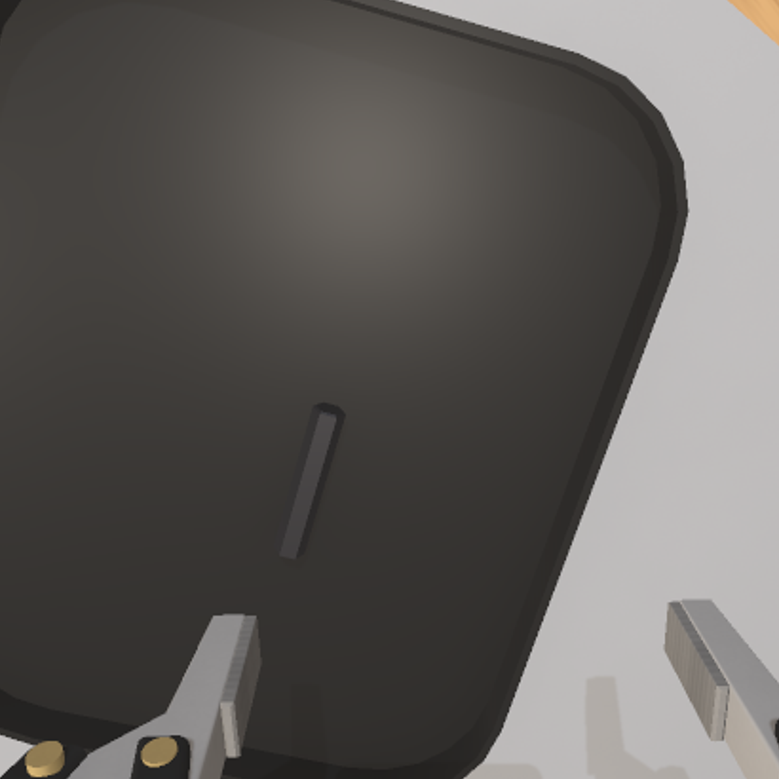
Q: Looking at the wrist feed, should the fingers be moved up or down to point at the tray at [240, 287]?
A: Up
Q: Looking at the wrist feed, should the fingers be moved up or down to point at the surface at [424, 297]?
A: Up
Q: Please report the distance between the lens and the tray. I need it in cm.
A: 18.3 centimeters
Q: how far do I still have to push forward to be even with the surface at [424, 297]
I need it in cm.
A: 6.4 centimeters
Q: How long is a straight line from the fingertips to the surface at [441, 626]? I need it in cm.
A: 7.9 centimeters
